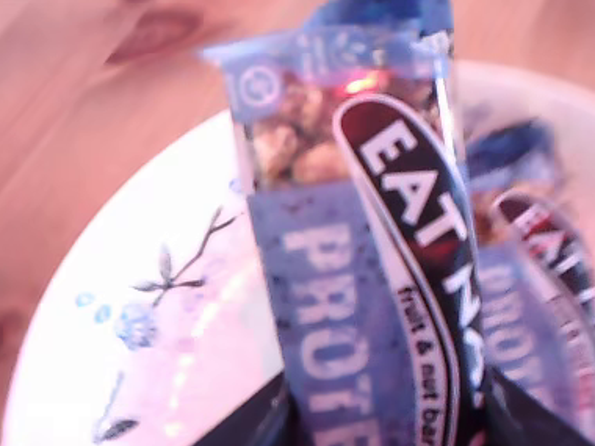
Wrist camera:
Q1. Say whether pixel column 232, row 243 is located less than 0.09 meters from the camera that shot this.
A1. no

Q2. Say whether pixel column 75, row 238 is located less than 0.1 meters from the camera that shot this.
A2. no

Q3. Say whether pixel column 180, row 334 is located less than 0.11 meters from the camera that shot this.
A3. no

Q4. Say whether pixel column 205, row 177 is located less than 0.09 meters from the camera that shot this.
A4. no

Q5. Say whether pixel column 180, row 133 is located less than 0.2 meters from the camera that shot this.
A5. no

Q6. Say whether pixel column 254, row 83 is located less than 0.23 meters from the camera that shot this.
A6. yes

